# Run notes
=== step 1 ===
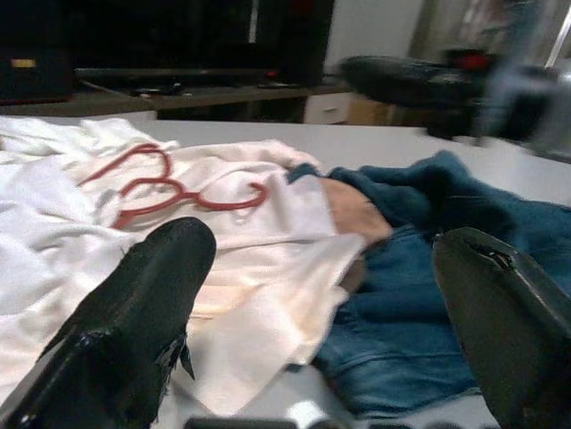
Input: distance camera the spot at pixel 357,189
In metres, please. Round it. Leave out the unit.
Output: 0.39
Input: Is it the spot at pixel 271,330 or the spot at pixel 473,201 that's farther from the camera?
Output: spot at pixel 473,201
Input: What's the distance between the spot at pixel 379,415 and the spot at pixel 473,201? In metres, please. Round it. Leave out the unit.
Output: 0.24
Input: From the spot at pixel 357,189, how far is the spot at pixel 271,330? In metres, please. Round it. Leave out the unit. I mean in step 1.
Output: 0.23
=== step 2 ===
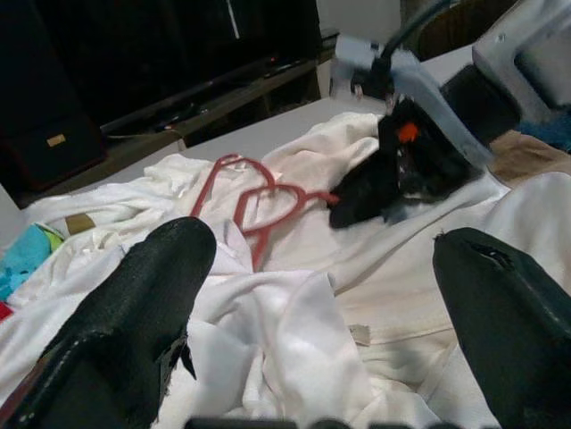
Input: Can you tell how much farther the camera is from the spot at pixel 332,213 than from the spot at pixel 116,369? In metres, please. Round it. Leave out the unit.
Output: 0.22
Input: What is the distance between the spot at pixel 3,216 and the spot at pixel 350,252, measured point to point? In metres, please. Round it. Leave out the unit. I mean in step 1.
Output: 0.23
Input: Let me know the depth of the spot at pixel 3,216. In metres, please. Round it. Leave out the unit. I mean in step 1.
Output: 0.23
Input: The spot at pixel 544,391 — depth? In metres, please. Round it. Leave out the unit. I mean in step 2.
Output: 0.06
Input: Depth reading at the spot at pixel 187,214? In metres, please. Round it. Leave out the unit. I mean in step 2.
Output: 0.38
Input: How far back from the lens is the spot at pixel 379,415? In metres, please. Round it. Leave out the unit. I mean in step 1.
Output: 0.19
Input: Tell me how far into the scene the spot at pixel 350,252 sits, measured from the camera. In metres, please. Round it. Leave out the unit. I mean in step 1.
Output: 0.26
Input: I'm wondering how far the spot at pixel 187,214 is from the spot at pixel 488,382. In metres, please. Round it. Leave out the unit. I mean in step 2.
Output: 0.34
